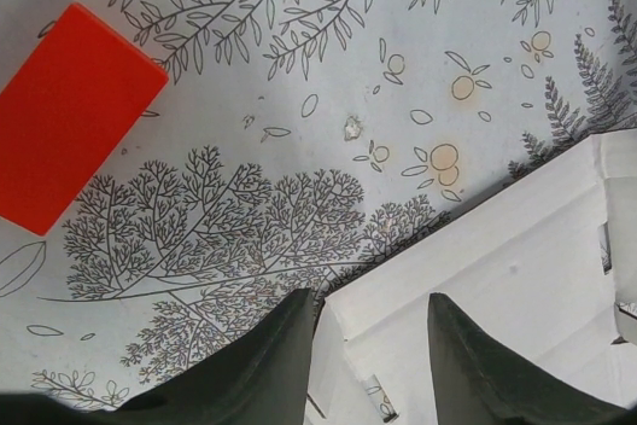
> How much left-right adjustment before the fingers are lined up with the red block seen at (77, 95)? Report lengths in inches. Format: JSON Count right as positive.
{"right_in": -2.6}
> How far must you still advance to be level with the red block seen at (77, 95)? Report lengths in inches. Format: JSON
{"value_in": 0.7}
